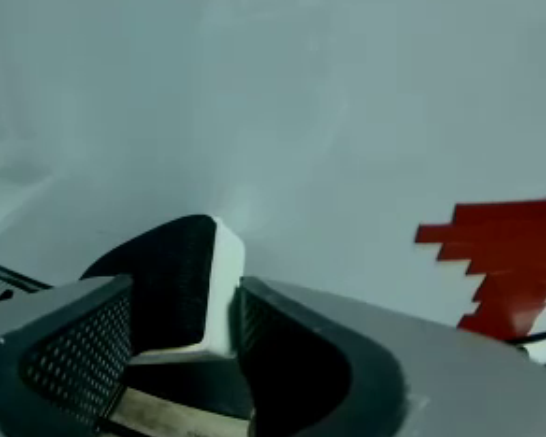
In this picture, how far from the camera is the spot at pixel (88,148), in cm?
10.7 cm
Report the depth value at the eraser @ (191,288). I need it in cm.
9.9 cm
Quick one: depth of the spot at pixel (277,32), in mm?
78 mm
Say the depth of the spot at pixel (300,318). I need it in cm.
7.9 cm
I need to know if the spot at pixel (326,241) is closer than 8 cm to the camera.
no
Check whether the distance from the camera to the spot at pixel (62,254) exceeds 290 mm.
no
